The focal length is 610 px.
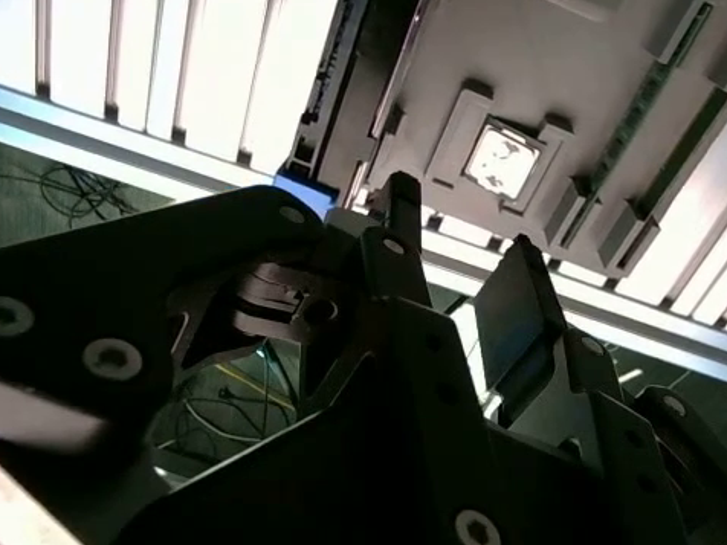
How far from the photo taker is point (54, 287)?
0.251 feet

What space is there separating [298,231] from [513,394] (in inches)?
2.18

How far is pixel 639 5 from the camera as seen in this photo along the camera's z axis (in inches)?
11.18

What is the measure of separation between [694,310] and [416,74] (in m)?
0.235

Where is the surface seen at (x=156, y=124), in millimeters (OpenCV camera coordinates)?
(-120, -86, 363)

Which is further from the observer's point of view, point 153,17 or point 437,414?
point 153,17

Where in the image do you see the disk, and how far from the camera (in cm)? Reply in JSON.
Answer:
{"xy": [361, 55], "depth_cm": 17.3}

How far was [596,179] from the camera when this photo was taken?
1.034 feet

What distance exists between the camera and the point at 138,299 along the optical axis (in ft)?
0.264

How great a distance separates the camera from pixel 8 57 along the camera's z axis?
355 millimetres

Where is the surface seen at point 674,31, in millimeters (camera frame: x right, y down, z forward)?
(145, -113, 272)

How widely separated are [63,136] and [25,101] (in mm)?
26

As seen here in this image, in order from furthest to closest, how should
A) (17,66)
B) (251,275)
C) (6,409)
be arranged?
(17,66) > (251,275) > (6,409)

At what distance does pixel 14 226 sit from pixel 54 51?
1.248 meters

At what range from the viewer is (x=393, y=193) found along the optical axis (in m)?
0.145

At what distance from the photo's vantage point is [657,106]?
0.306m

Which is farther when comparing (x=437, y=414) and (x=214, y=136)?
(x=214, y=136)

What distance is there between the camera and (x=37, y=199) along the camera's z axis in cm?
138.7
